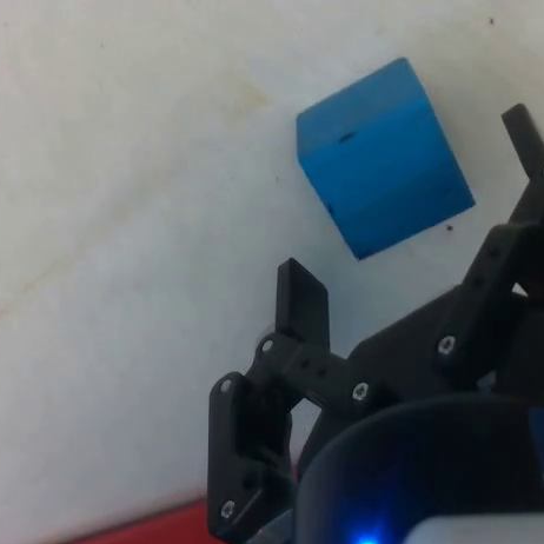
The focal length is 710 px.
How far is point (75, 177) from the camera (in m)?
0.309
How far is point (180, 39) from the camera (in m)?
0.279
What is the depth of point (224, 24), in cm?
27.6
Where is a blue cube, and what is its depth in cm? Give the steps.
Location: (385, 157)
Endpoints: (319, 195), (442, 128)
Apparent span = sqrt((442 - 319)^2 + (195 - 128)^2) = 140 px
Real span: about 4.7 cm
Distance from the camera = focal length * real span / apparent span = 710 * 4.7 / 140 = 23.8 cm
